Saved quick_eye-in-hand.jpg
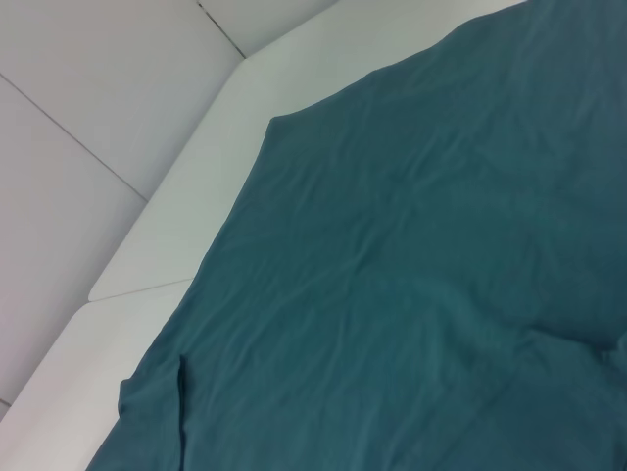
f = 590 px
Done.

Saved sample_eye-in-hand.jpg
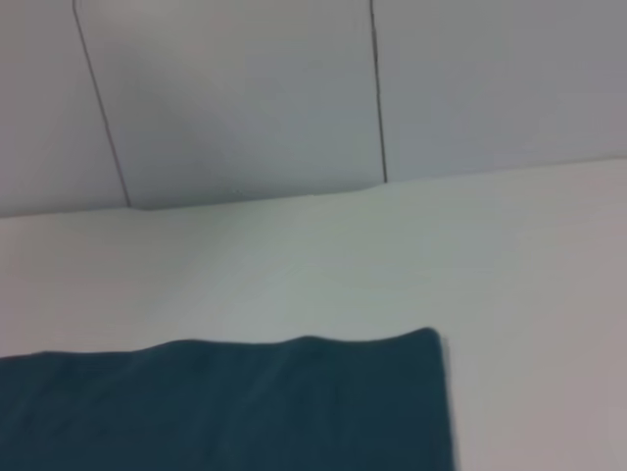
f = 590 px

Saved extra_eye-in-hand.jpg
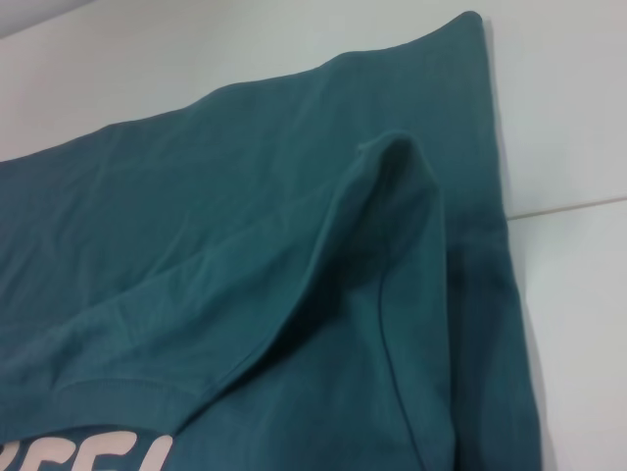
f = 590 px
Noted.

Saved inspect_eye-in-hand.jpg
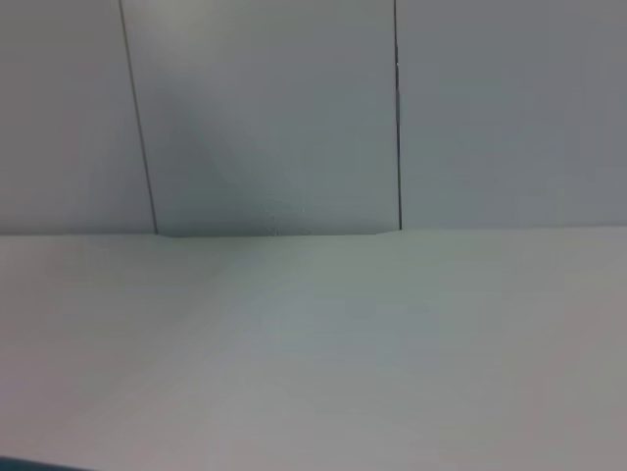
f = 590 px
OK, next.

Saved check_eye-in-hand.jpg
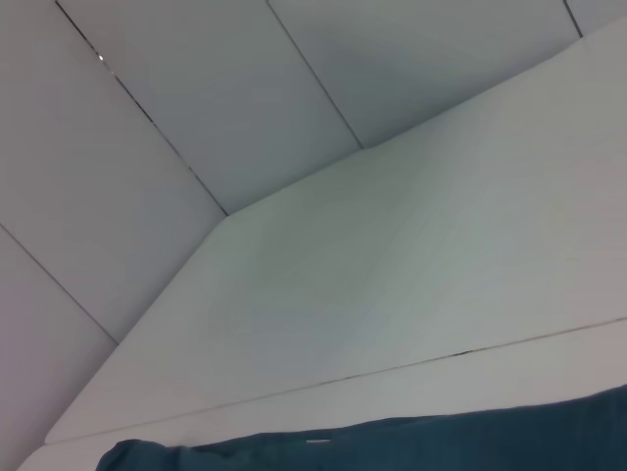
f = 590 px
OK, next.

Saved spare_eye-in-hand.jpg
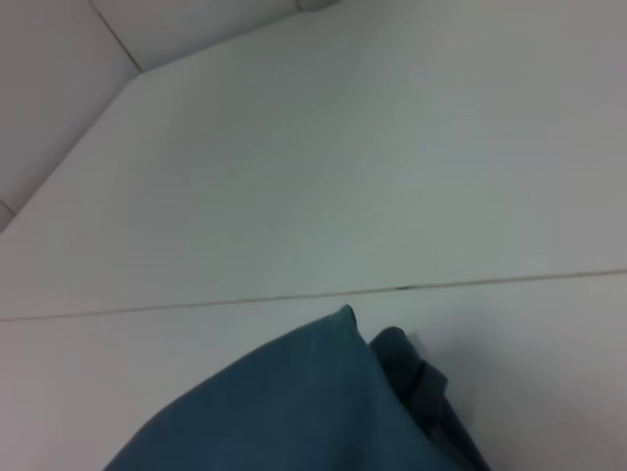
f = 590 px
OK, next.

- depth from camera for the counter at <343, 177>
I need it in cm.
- 57.0 centimetres.
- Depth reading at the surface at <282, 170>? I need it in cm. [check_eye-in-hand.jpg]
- 119.9 centimetres.
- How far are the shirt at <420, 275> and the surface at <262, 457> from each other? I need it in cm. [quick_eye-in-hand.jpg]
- 17.1 centimetres.
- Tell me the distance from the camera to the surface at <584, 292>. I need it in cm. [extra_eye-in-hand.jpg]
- 27.7 centimetres.
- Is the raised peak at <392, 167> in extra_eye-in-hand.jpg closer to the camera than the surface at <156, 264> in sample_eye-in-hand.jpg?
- Yes.
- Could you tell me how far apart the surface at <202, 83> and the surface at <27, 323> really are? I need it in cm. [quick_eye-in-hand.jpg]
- 56.2 centimetres.
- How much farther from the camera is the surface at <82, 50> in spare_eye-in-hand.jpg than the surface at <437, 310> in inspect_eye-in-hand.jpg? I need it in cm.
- 48.9 centimetres.
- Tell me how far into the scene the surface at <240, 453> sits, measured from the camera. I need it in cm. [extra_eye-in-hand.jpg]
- 28.1 centimetres.
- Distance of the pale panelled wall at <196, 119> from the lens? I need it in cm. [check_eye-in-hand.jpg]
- 121.4 centimetres.
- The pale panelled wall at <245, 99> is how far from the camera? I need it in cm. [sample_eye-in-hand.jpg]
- 81.7 centimetres.
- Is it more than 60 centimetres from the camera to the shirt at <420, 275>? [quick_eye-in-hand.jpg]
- No.
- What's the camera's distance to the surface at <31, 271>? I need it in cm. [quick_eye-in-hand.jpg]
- 90.2 centimetres.
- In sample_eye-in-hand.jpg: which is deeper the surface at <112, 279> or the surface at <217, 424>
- The surface at <112, 279>.
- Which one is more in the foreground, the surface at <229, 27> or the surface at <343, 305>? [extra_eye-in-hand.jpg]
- The surface at <343, 305>.
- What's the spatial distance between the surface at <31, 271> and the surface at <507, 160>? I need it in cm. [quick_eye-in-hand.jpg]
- 73.6 centimetres.
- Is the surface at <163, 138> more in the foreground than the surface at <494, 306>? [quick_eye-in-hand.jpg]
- No.
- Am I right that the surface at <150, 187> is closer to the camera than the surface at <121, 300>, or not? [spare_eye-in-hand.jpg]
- No.
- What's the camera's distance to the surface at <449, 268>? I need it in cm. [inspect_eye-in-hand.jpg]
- 73.2 centimetres.
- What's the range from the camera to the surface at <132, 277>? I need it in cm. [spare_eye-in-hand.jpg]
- 62.2 centimetres.
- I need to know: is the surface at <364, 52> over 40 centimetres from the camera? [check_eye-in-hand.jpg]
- Yes.
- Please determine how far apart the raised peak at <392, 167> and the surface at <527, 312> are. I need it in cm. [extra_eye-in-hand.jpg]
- 9.4 centimetres.
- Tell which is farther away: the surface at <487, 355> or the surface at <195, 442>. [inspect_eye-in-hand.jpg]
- The surface at <487, 355>.
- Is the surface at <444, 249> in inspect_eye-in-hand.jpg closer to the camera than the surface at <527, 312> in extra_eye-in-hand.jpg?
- No.
